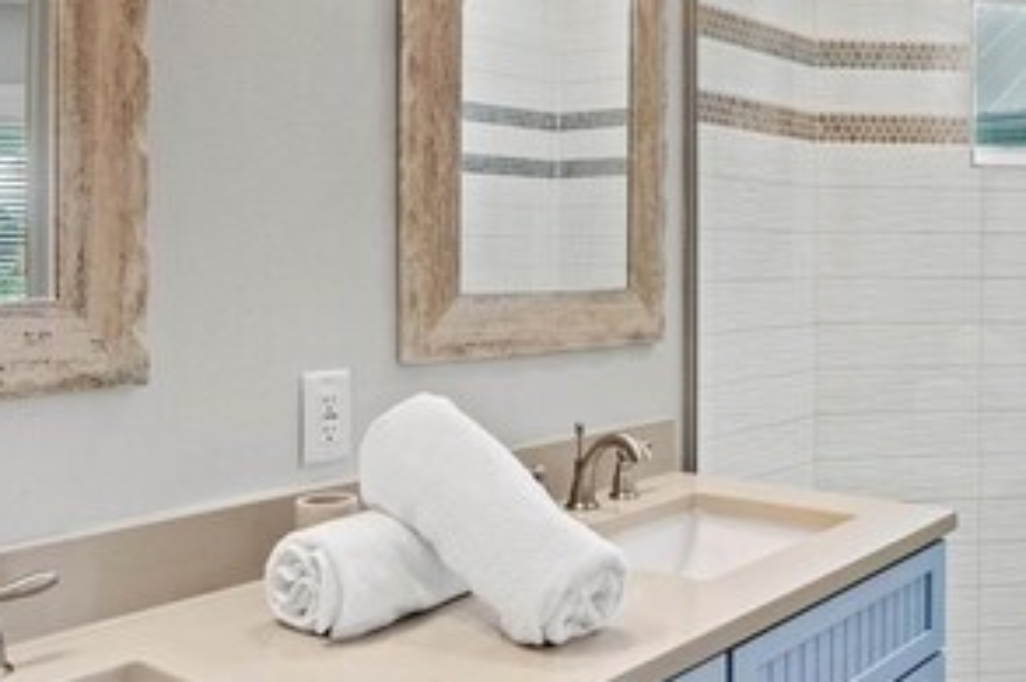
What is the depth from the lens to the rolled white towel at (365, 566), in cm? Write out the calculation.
Edges: (269, 609), (438, 556)
True span across the line of sight ≈ 18.7 cm
Span in pixels = √((438 - 269)² + (609 - 556)²) = 177 px
Focal length ≈ 1180 px
Distance = focal length × true span / span in pixels = 1180 × 18.7 / 177 = 124.7 cm
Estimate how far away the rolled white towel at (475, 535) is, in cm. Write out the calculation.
Edges: (372, 422), (604, 630)
True span across the line of sight ≈ 33.8 cm
Span in pixels = √((604 - 372)² + (630 - 422)²) = 312 px
Distance = focal length × true span / span in pixels = 1180 × 33.8 / 312 = 127.8 cm
